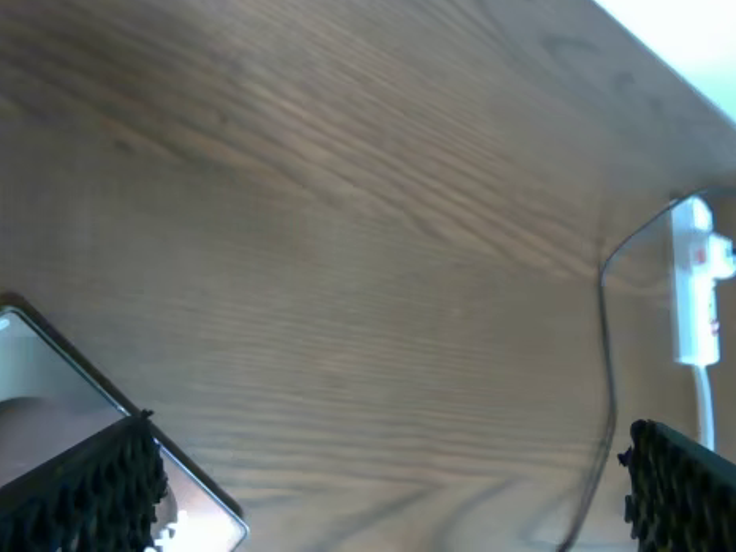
Measure the gap from the fingertips to the phone at pixel (8, 399). Use mm.
Answer: 222 mm
